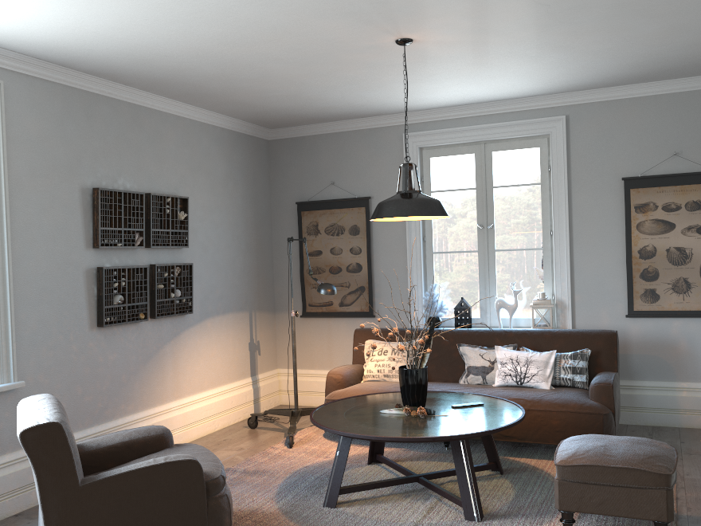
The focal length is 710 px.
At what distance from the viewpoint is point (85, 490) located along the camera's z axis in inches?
119

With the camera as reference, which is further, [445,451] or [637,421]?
[637,421]

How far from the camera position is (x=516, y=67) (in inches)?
197

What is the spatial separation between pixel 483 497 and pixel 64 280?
297 cm

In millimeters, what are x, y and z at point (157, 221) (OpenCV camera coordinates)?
(-1473, -312, 5388)

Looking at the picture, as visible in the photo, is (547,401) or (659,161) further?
(659,161)

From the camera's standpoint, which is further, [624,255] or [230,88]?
[624,255]

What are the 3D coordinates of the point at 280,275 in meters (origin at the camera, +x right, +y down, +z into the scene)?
(-0.70, 0.12, 7.07)

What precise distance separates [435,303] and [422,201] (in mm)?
2306

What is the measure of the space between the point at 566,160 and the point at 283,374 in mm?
3365

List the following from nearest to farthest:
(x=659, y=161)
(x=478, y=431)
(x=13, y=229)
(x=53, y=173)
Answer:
(x=478, y=431), (x=13, y=229), (x=53, y=173), (x=659, y=161)

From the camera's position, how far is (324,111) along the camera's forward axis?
6.27m

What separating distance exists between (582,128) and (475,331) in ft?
6.27

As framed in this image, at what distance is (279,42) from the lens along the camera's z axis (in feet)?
13.9

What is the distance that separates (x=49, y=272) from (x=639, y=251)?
4.41m

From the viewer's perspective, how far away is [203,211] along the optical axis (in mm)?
6046

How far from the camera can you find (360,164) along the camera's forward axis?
670 centimetres

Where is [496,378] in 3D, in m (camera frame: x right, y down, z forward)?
(1.10, 0.87, 5.31)

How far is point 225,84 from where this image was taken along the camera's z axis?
5.16 metres

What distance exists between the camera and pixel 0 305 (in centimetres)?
413

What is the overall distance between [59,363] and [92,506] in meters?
1.74

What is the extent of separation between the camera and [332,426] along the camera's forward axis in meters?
3.99

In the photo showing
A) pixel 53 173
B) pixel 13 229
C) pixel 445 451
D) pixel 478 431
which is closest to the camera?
pixel 478 431
